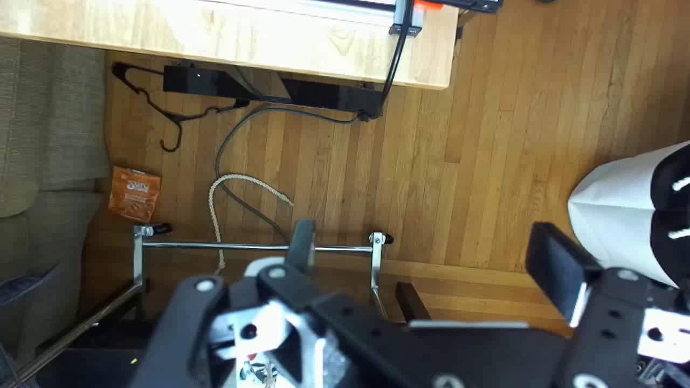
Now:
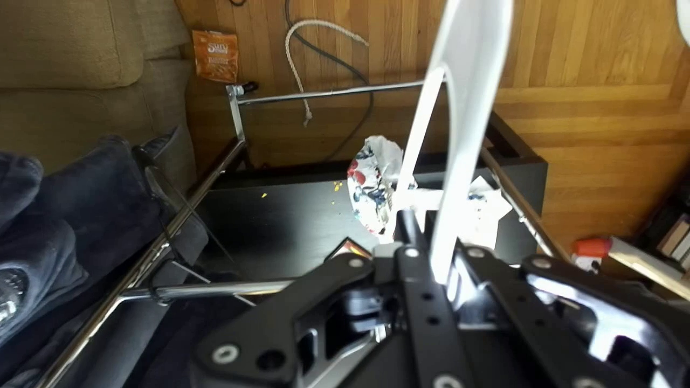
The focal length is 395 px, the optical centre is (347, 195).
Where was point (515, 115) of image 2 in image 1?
[431, 290]
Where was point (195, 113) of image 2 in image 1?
[95, 247]
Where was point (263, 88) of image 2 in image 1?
[177, 231]
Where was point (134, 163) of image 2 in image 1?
out of view
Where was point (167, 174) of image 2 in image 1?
[28, 318]
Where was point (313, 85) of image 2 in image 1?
[231, 234]
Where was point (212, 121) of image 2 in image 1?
[112, 258]
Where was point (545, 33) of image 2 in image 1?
[458, 217]
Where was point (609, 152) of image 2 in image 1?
hidden
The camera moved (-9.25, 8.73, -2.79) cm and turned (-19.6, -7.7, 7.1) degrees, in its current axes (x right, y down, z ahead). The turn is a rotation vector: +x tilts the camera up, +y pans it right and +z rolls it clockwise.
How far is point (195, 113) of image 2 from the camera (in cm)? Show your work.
Match in image 1: (95, 247)
Lens distortion: small
Corrected for the turn = (95, 247) rotated by (19.6, 7.7, -7.1) degrees = (164, 138)
Disparity in x = 164 - 195 = -31 px
Pixels from centre = 164 - 347 = -183 px
Depth = (focal length * move right - pixels from centre * move ahead) / disparity = (395 * (-9.25) - (-183) * (-2.79)) / (-31) = (-3653.75 - 510.57) / (-31) = -4164.32 / (-31) = 134.3 cm
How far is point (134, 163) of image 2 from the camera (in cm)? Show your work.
Match in image 1: out of view, so can't triangulate
Depth by eye ~ 84.3 cm
